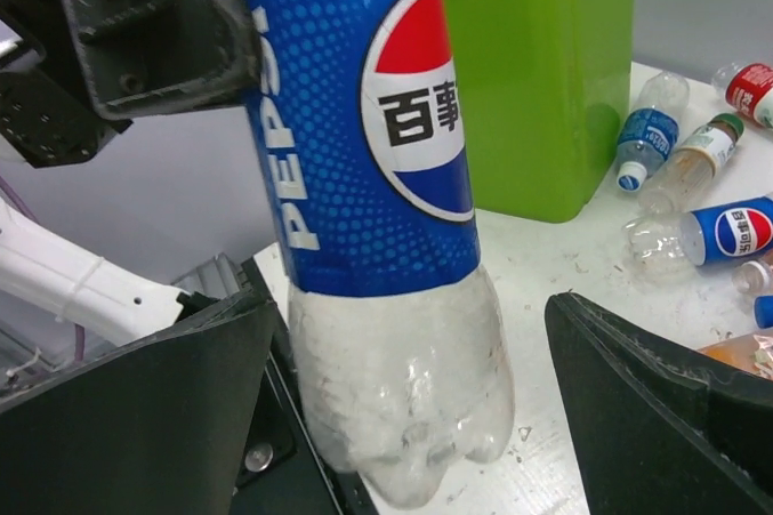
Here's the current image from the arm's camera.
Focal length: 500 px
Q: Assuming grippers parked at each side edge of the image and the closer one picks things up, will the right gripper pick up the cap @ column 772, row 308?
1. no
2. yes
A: 2
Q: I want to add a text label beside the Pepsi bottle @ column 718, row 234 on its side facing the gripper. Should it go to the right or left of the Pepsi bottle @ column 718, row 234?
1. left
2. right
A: 1
